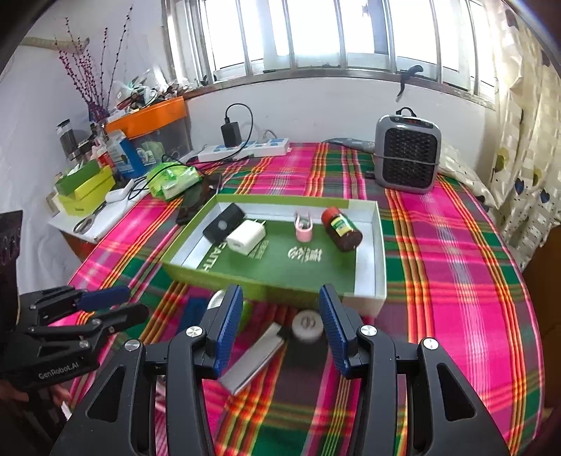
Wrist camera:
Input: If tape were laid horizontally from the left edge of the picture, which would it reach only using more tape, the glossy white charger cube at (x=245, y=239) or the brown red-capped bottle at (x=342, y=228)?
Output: the brown red-capped bottle
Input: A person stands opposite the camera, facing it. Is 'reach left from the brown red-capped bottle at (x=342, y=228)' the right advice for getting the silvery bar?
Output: no
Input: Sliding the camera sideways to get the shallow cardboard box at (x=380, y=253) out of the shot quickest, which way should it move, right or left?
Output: left
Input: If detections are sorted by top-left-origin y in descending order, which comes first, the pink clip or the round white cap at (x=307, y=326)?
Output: the round white cap
